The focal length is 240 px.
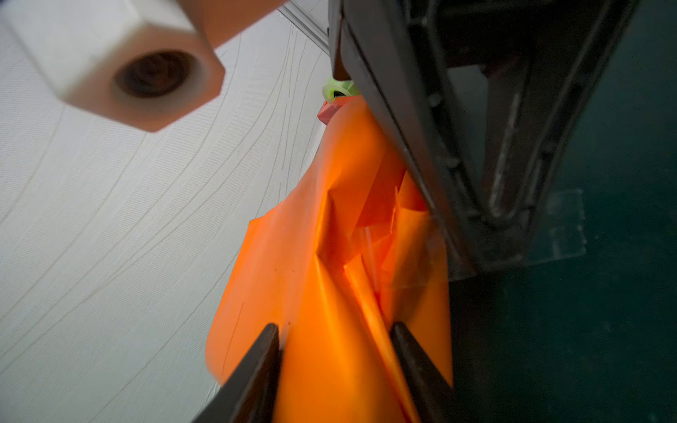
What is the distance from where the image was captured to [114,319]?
0.393 metres

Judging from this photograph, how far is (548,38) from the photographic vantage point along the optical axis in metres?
0.063

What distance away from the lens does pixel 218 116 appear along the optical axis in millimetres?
508

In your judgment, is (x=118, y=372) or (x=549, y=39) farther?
(x=118, y=372)

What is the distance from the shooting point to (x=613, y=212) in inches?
3.43

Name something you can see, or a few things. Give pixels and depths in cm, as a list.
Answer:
- white hexagonal block (124, 62): 4.6 cm

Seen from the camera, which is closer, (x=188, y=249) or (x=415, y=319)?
(x=415, y=319)

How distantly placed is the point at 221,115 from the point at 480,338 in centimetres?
56.4

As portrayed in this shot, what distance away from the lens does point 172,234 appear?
0.443m

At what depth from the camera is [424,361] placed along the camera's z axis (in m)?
0.073

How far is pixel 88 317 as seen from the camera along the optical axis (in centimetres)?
38.1

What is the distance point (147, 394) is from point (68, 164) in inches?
15.15

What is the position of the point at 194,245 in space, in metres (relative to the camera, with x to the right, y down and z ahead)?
(-0.271, 0.069, 0.455)

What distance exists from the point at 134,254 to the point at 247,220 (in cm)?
19.5

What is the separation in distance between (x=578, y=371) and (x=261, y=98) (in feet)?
2.014

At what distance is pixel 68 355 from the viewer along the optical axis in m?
0.366

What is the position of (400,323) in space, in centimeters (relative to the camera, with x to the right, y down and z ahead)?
(2.3, 3.9, 8.4)
